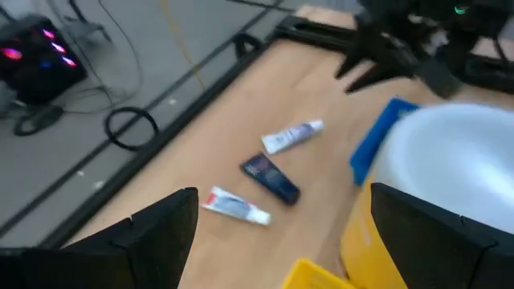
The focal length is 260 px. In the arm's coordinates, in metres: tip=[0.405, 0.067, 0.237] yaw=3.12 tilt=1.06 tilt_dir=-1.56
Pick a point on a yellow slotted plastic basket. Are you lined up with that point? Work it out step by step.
Yellow slotted plastic basket: at (309, 277)
Spot straight below the gripper: below the image
Error right in the image ≈ 0.033 m
Error up in the image ≈ 0.018 m
Image right, in the arm's axes = (cos(yaw), sin(yaw)) = (cos(3.12), sin(3.12)) = (-1.000, 0.022)
Image up, in the arm's axes = (-sin(yaw), cos(yaw)) = (-0.022, -1.000)
Move = error right × image right + error up × image up = 0.033 × (-1.000, 0.022) + 0.018 × (-0.022, -1.000) = (-0.033, -0.017) m
New position = tip + move = (0.405, 0.067) + (-0.033, -0.017) = (0.372, 0.050) m
Length of the move = √((-0.033)² + (-0.017)²) = 0.037 m
Lined up (within 0.02 m)? 0.037 ≥ 0.02, so no
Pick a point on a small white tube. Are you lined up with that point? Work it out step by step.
Small white tube: at (223, 203)
Spot straight below the gripper: below the image
Error right in the image ≈ -0.073 m
Error up in the image ≈ 0.120 m
Image right, in the arm's axes = (cos(yaw), sin(yaw)) = (cos(3.12), sin(3.12)) = (-1.000, 0.022)
Image up, in the arm's axes = (-sin(yaw), cos(yaw)) = (-0.022, -1.000)
Move = error right × image right + error up × image up = -0.073 × (-1.000, 0.022) + 0.120 × (-0.022, -1.000) = (0.070, -0.122) m
New position = tip + move = (0.405, 0.067) + (0.070, -0.122) = (0.475, -0.055) m
Length of the move = √(0.070² + (-0.122)²) = 0.141 m
Lined up (within 0.02 m)? 0.141 ≥ 0.02, so no
